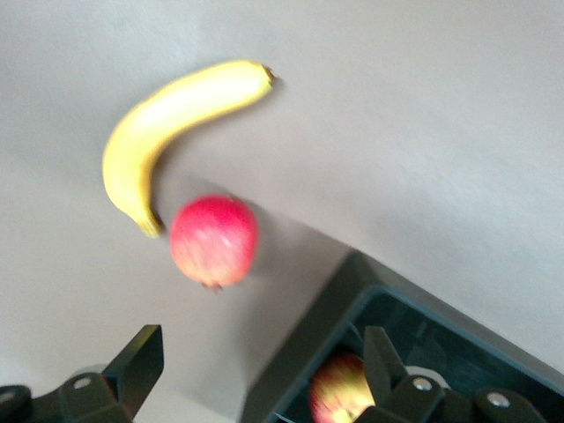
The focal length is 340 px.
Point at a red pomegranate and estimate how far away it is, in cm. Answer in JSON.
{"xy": [213, 241], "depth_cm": 27.0}
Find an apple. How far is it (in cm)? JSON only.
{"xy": [337, 393], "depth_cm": 32.2}
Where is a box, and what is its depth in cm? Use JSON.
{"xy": [381, 302], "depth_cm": 35.9}
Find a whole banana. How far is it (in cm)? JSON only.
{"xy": [168, 114], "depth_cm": 27.6}
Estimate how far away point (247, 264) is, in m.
0.293
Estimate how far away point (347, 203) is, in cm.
33.3
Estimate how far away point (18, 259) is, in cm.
35.5
